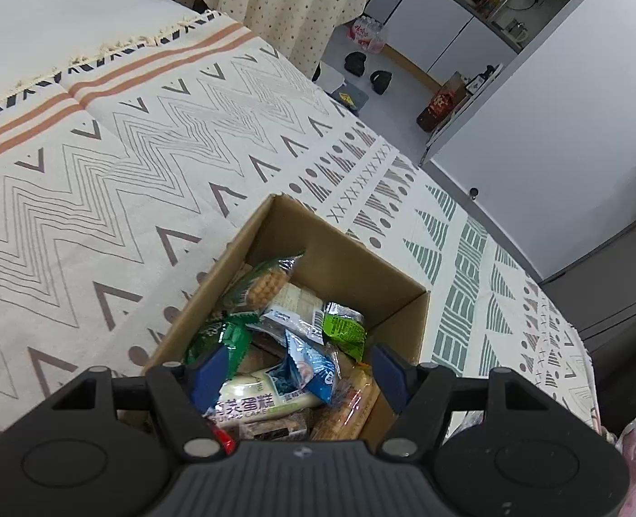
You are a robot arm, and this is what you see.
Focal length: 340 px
### What depth would a depth sensor at the camera report for the spot at pixel (69,275) in cm? Return JSON.
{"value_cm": 22.3}

### Using depth, how far is the spot at pixel (322,155) from the spot at pixel (419,324) in cm? Return JSON.
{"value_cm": 31.4}

### How far is the spot at pixel (53,257) from the spot at pixel (69,275) in cm? Return JSON.
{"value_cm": 2.5}

### Estimate how far from the lens the spot at pixel (521,246) is. I need it in cm. Return JSON.
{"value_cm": 147.0}

### Can you see whether the spot at pixel (53,257) or the spot at pixel (322,155) is farther from the camera? Return JSON.
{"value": "spot at pixel (322,155)"}

### Is the spot at pixel (569,260) in excess of 290 cm from the lens? Return JSON.
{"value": false}

